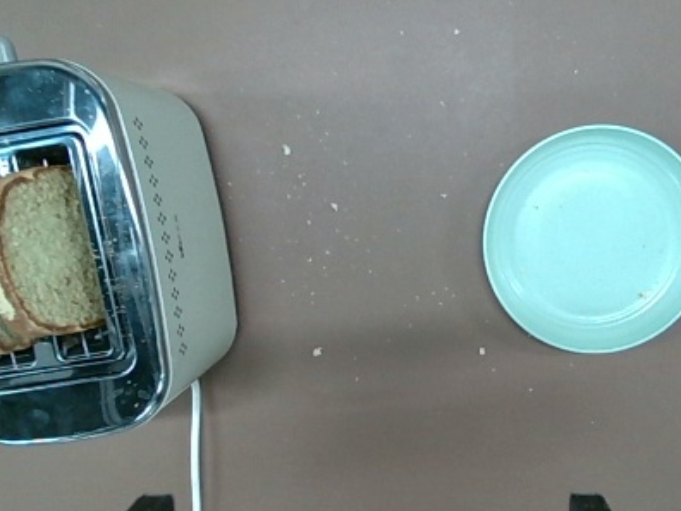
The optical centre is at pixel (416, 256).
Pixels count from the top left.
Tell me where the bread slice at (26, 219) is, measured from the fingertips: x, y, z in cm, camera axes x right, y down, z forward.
[-22.6, -8.5, 23.6]
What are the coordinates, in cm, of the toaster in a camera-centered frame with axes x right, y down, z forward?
[-25.8, -8.8, 41.3]
